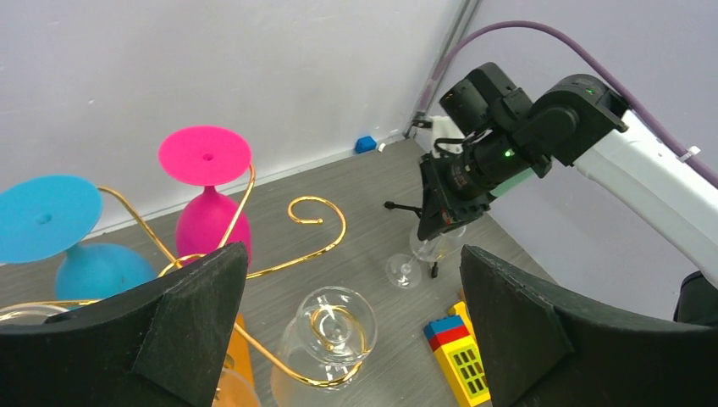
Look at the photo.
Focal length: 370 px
What's farther from the viewpoint: the spot at pixel x=428, y=191 or the spot at pixel x=232, y=102? Answer: The spot at pixel x=232, y=102.
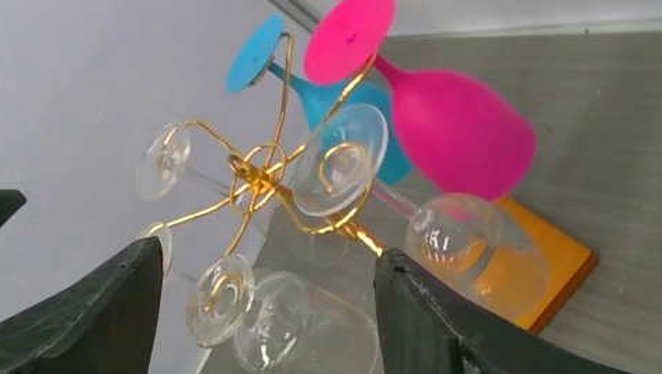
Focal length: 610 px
What's farther from the viewpoint: the spot at pixel x=602, y=34 or the spot at pixel x=354, y=0? Answer: The spot at pixel x=602, y=34.
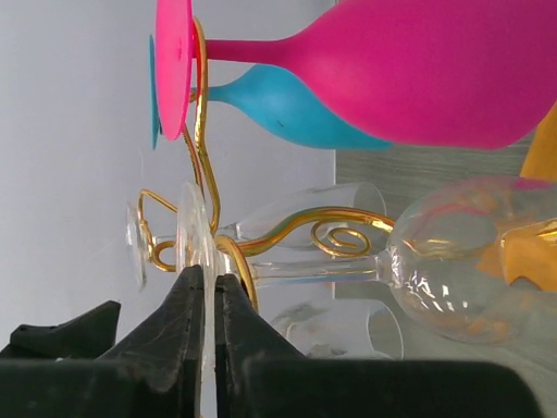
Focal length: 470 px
What's farther from the viewpoint: the spot at pixel x=387, y=82 or the spot at pixel x=72, y=312? Answer: The spot at pixel x=72, y=312.
